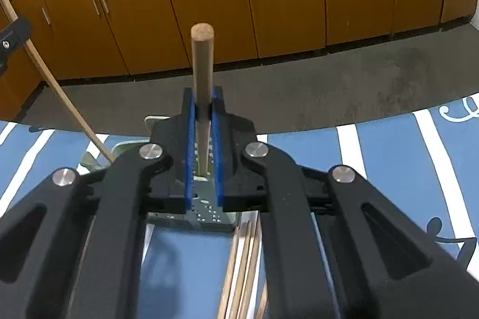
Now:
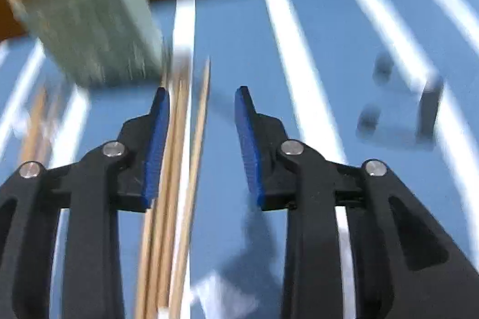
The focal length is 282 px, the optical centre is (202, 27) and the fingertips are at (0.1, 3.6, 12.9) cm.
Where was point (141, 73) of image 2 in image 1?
[212, 225]
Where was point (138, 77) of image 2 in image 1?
[211, 228]
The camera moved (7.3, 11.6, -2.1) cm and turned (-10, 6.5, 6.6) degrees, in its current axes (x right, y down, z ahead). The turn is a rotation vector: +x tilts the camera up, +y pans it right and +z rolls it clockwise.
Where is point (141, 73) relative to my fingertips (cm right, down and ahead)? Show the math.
Match in image 1: (212, 225)
Lens distortion: too large to triangulate
Depth ≈ 31.1 cm
Right of the camera ≈ -6.9 cm
Down from the camera ≈ 5.2 cm
Offset = (right, down, depth) - fingertips = (-6.9, 5.2, 31.1) - (0.1, 3.6, 12.9) = (-7.0, 1.6, 18.2) cm
Would closing now pinch that exact spot? no
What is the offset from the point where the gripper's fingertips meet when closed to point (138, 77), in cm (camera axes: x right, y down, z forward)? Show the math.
Match in image 1: (211, 228)
Lens distortion: too large to triangulate
Depth ≈ 31.5 cm
Right of the camera ≈ -7.3 cm
Down from the camera ≈ 5.8 cm
Offset = (right, down, depth) - fingertips = (-7.3, 5.8, 31.5) - (0.1, 3.6, 12.9) = (-7.4, 2.2, 18.6) cm
Would closing now pinch that exact spot? no
